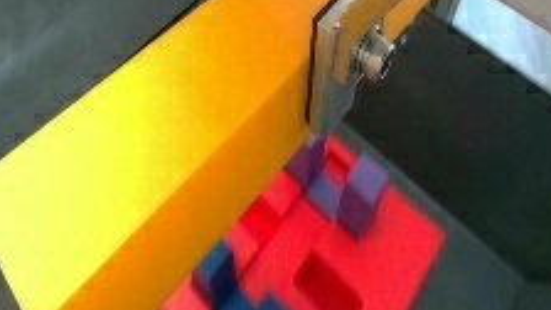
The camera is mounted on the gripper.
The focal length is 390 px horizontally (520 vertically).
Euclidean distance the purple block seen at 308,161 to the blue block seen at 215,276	13 centimeters
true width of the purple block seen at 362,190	3 centimeters
